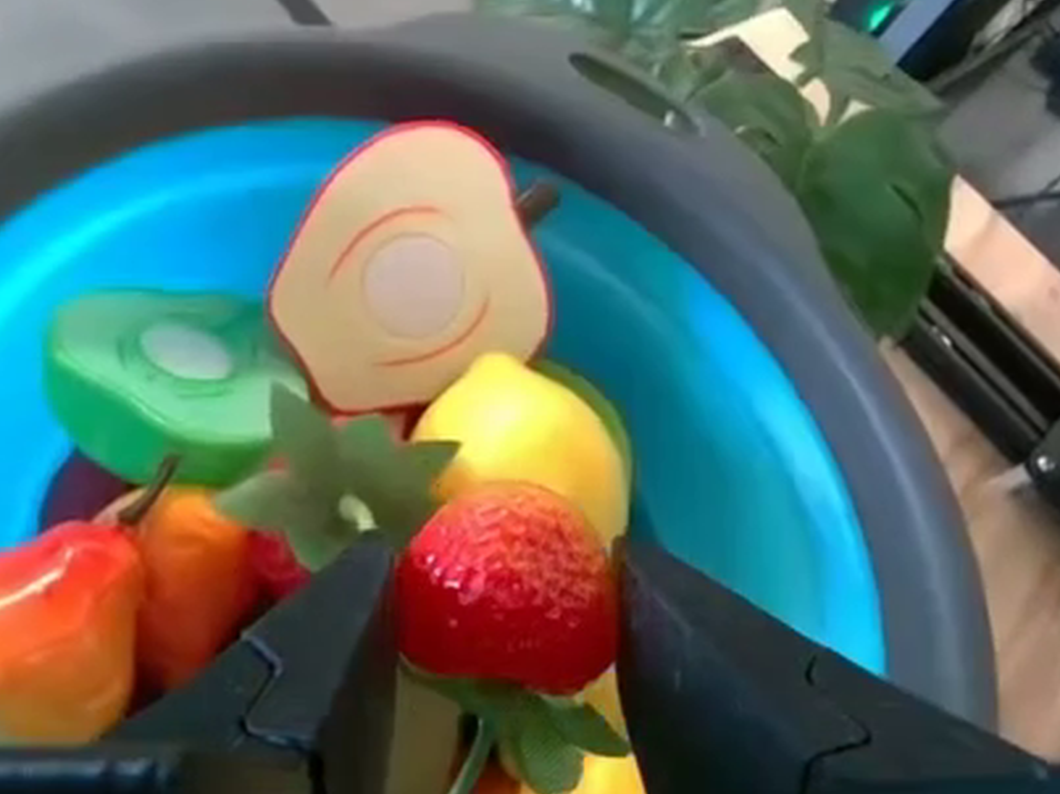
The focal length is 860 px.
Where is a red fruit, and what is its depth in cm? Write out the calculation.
Location: (506, 598)
Edges: (506, 482), (506, 679)
Span in pixels = 679 - 482 = 197 px
Actual span ≈ 2.3 cm
Depth = focal length * actual span / span in pixels = 860 * 2.3 / 197 = 10.0 cm
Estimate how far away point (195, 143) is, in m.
0.17
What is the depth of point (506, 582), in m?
0.10
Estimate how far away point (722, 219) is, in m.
0.18
